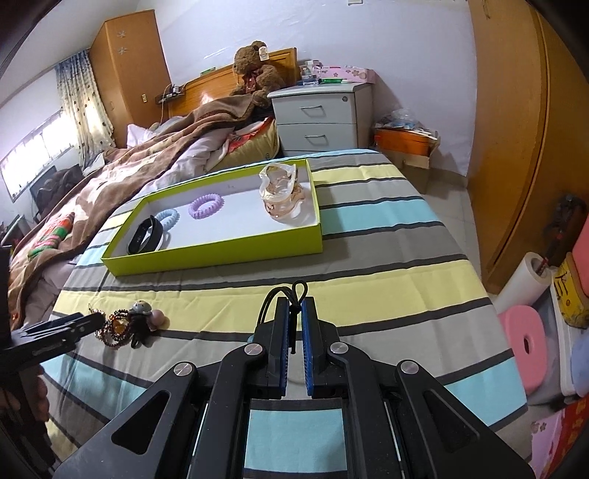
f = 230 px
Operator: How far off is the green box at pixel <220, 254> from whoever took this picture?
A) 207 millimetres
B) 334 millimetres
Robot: A
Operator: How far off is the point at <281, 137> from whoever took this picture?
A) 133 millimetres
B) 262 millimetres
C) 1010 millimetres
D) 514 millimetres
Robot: C
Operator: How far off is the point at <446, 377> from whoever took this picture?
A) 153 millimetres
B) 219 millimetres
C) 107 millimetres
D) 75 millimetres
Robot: C
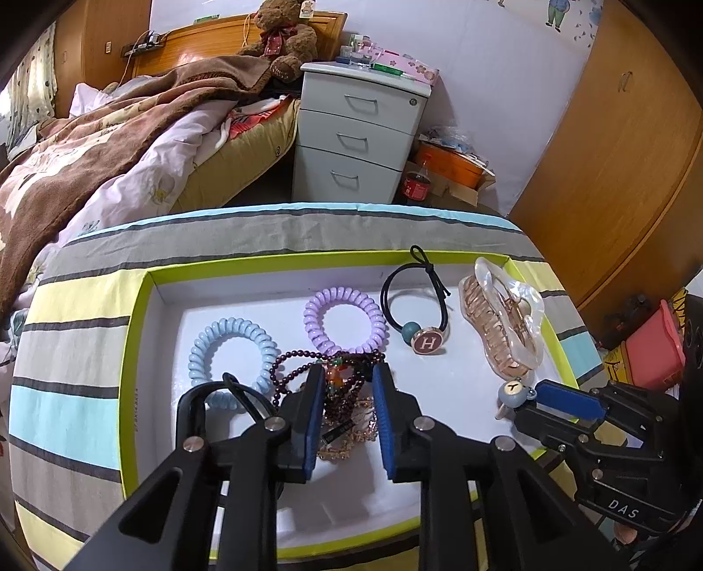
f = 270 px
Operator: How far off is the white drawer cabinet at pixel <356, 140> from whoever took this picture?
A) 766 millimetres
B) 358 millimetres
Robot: A
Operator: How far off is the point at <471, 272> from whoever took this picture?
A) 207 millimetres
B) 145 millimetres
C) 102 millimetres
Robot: A
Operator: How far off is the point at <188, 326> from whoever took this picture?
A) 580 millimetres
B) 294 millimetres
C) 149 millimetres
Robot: C
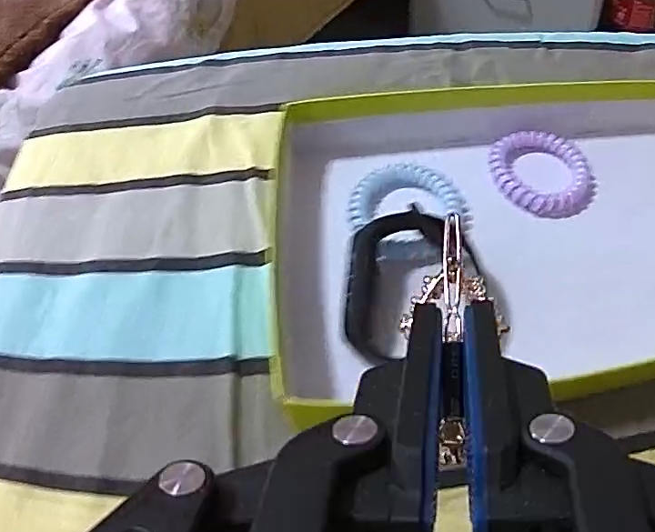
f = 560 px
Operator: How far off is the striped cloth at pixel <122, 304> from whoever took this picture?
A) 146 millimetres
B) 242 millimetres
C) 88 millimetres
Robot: B
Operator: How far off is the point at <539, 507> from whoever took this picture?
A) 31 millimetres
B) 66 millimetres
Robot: B
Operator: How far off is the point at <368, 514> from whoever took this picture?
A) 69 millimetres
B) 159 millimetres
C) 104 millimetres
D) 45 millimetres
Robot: A
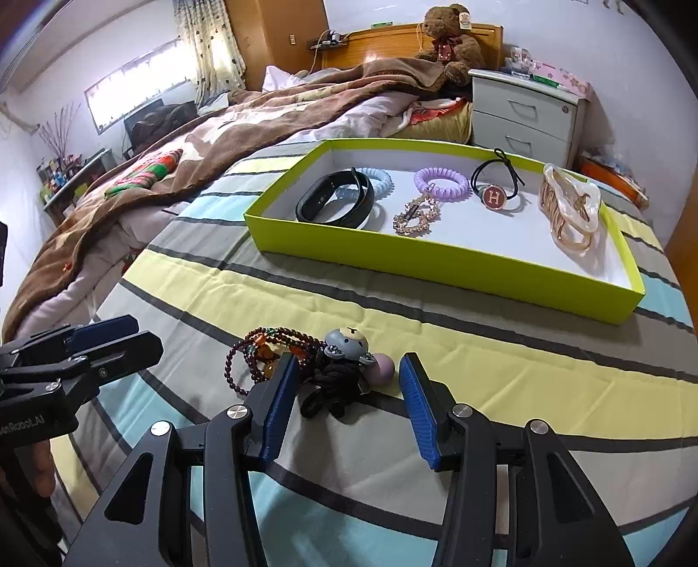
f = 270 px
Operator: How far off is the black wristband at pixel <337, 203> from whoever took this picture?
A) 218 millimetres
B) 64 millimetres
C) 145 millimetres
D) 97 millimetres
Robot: A
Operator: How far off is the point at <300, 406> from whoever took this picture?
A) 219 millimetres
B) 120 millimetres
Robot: B
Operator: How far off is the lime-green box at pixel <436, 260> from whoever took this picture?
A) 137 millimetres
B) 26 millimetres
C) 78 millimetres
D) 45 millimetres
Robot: A
